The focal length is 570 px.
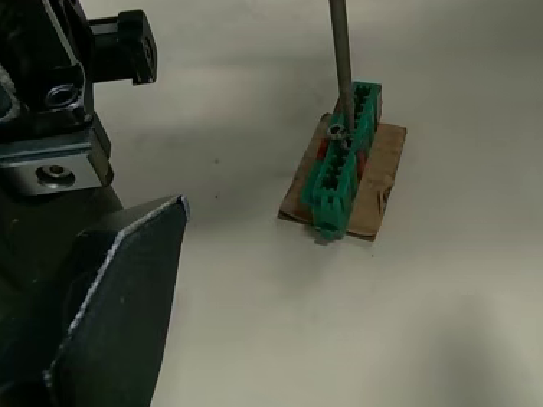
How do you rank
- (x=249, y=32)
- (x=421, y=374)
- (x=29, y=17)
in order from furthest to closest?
(x=249, y=32)
(x=421, y=374)
(x=29, y=17)

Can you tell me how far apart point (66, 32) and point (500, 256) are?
0.360ft

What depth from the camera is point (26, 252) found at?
4.23 inches

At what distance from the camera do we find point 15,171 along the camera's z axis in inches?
3.79

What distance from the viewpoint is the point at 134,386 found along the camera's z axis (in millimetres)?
79

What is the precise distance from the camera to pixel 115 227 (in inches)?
3.27

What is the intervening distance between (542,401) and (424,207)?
0.187ft

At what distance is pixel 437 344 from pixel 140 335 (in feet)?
0.243

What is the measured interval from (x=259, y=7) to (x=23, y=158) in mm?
145

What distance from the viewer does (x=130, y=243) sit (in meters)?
0.081

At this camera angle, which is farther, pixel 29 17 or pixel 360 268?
pixel 360 268

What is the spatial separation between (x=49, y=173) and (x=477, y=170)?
112mm

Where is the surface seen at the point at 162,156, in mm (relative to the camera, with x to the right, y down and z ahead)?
(-33, -15, 177)

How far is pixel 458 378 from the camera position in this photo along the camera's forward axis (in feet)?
0.403

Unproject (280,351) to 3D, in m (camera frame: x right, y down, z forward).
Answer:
(0.002, 0.034, 0.133)

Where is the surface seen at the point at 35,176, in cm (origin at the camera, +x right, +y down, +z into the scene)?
(-3.9, -0.5, 9.8)

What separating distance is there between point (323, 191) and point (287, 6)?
10.4 centimetres

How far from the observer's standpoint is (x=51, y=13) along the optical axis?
8.9 centimetres

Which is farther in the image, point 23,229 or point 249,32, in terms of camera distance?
point 249,32

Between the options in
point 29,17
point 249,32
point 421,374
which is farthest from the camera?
point 249,32

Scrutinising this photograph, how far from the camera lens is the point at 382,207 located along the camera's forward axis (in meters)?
0.151

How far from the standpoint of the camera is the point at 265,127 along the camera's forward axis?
0.179m

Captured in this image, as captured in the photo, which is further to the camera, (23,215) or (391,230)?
(391,230)
